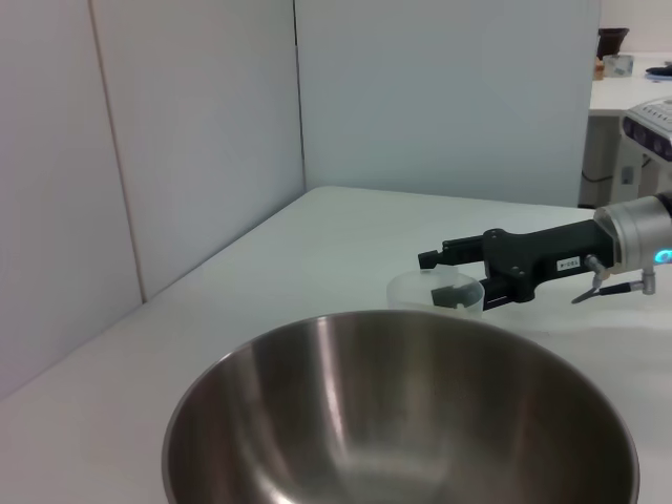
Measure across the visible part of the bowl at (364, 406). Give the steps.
Real size ≈ 21.5 cm
Edge pixels: (176, 407), (612, 407)
Apparent size = 612 - 176 = 436 px
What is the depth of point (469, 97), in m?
0.852
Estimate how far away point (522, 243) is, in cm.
50.4
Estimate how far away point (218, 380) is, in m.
0.361
